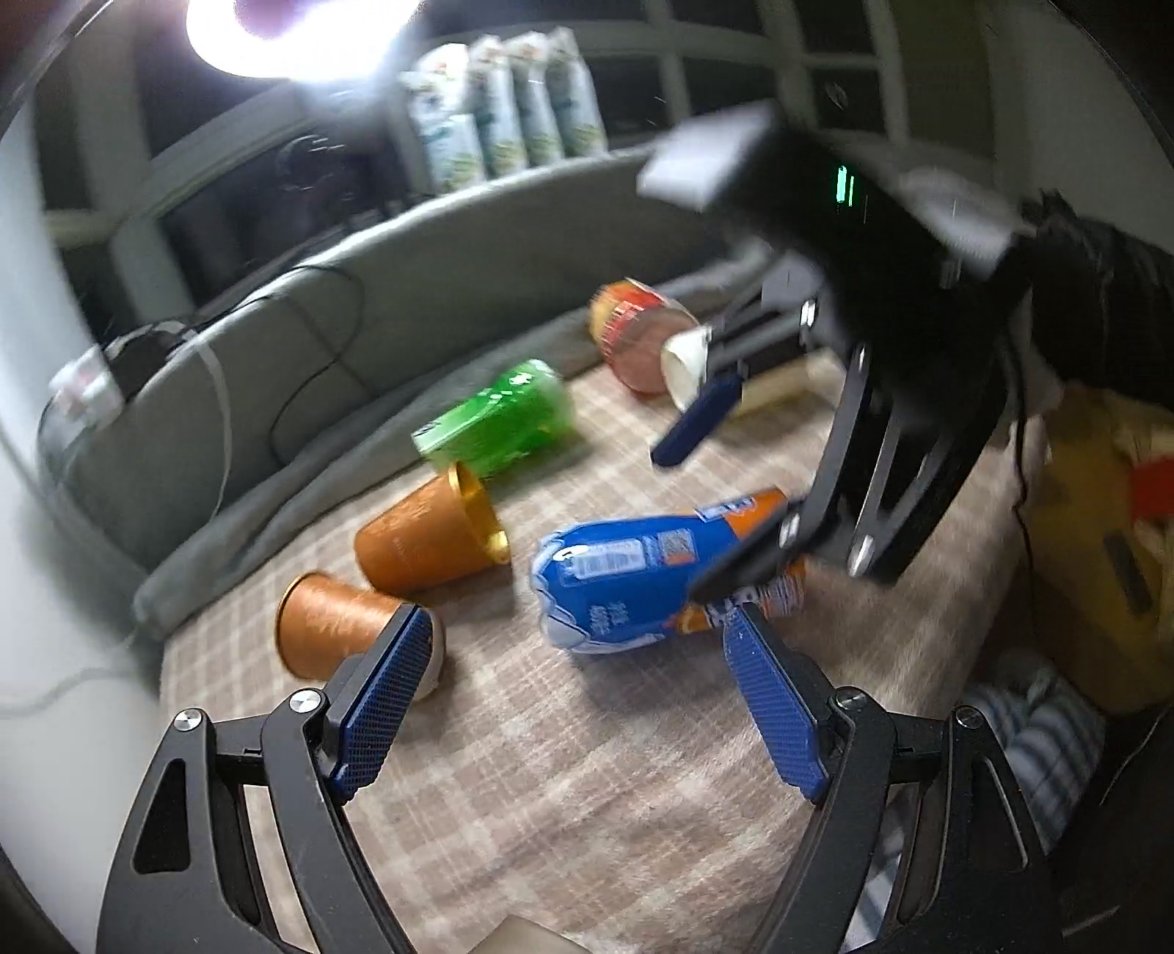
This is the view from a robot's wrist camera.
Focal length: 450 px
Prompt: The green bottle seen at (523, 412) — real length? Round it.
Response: 0.11 meters

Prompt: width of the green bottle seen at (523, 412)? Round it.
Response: 0.06 meters

